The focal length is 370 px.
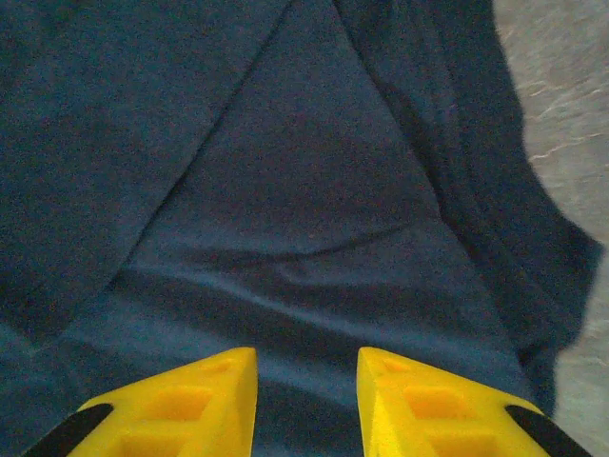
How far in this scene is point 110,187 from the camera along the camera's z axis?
153mm

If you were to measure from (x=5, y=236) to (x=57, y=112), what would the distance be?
5.8 centimetres

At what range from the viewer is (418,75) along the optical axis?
13.1 cm

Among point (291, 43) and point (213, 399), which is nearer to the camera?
point (213, 399)

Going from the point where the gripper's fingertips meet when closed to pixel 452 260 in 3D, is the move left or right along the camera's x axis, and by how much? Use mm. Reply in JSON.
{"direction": "right", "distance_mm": 51}

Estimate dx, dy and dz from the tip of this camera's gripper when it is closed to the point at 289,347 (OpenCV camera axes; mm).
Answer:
(-8, 13, 54)

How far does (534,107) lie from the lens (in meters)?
0.13

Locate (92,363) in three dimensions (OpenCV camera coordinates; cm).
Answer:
(-9.7, 6.2, 16.6)

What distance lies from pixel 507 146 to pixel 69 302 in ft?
0.62

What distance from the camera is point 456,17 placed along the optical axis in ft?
0.42

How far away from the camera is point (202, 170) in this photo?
0.14 meters

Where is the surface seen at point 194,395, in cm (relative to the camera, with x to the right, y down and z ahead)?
(-2.2, 3.3, 7.1)

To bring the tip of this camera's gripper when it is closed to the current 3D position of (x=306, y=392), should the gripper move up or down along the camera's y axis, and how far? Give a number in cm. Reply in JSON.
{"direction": "down", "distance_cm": 3.3}

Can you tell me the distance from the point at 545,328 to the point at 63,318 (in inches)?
7.78

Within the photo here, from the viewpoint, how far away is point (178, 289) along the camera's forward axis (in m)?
0.16

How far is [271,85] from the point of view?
0.14 m

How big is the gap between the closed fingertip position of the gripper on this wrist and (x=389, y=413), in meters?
0.03

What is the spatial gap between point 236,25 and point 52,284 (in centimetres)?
13.2

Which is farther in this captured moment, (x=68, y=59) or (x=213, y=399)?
(x=68, y=59)

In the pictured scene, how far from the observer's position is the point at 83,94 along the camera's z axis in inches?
5.65

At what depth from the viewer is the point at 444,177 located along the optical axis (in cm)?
13.4

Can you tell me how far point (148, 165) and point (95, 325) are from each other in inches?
3.01

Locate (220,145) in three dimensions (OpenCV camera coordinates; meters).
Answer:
(-0.033, -0.030, 0.141)

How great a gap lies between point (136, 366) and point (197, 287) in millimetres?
48
